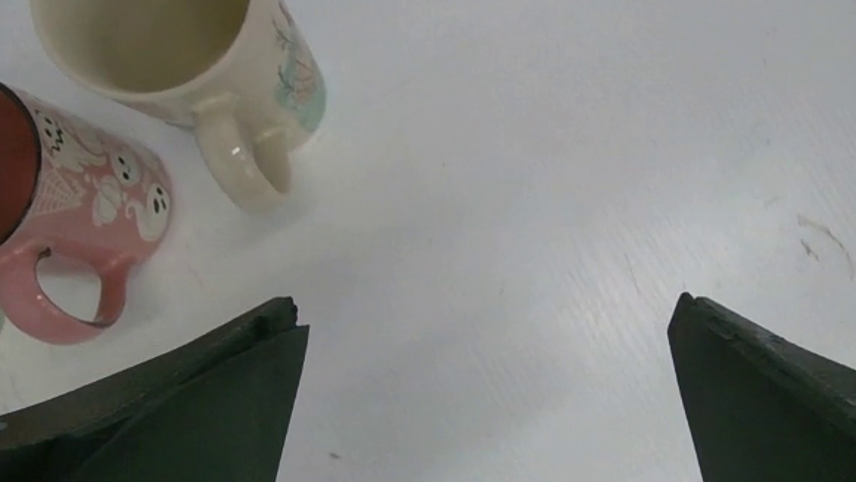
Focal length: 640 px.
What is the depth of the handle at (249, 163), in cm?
27.0
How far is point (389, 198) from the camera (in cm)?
38.5
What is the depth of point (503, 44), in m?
0.396
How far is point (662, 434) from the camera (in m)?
0.367
